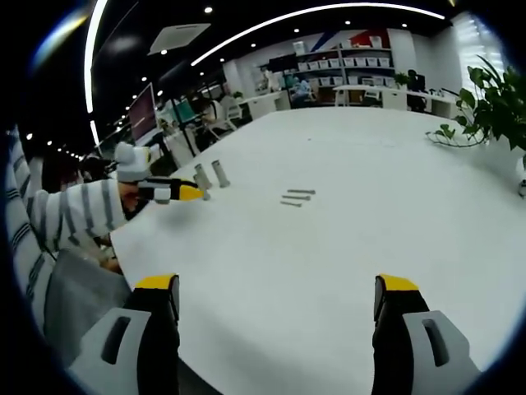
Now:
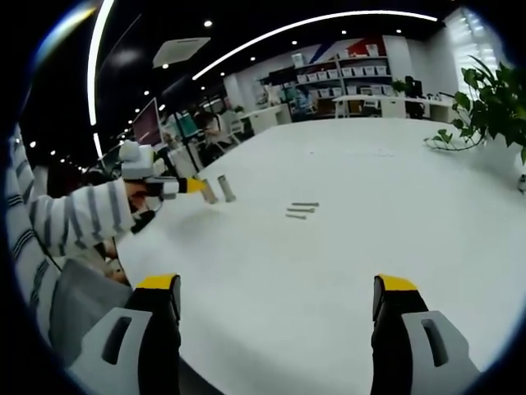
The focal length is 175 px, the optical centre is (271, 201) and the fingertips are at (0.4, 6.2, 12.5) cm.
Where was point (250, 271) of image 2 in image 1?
[243, 261]
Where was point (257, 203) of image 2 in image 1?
[252, 189]
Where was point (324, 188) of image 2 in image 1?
[322, 176]
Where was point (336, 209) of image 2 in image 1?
[333, 198]
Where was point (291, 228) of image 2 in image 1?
[286, 216]
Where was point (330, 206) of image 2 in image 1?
[328, 194]
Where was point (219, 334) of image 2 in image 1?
[215, 327]
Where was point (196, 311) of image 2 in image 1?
[192, 303]
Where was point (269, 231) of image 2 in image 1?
[263, 219]
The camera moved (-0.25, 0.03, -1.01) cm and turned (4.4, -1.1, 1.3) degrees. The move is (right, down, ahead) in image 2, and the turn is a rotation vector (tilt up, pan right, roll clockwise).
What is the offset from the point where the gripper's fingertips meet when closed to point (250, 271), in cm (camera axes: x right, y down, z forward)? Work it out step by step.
In image 1: (243, 261)
Lens distortion: small
Corrected for the turn = (243, 261) rotated by (-4.4, 1.1, -1.3) degrees = (247, 277)
Parallax in y = 277 - 271 = 6 px, too small to triangulate
Estimated depth ≈ 23.4 cm
Right of the camera ≈ -3.0 cm
Down from the camera ≈ 10.0 cm
From the fingertips = (right, down, depth) - fingertips = (-3.0, 10.0, 23.4) - (0.4, 6.2, 12.5) = (-3.4, 3.8, 10.9) cm
Between the fingers? no
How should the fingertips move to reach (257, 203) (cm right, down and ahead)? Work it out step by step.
In image 1: (252, 189)
Lens distortion: small
Corrected for the turn = (252, 189) rotated by (-4.4, 1.1, -1.3) degrees = (255, 203)
Parallax in x = 255 - 257 = -2 px, too small to triangulate
Estimated depth ≈ 37.7 cm
Right of the camera = (x - centre x) · depth / focal length = (257 - 271) · 37.7 / 175 = -3.0 cm
Down from the camera = (y - centre y) · depth / focal length = (203 - 201) · 37.7 / 175 = 0.4 cm
From the fingertips = (right, down, depth) - fingertips = (-3.0, 0.4, 37.7) - (0.4, 6.2, 12.5) = (-3.4, -5.8, 25.2) cm
Between the fingers? no
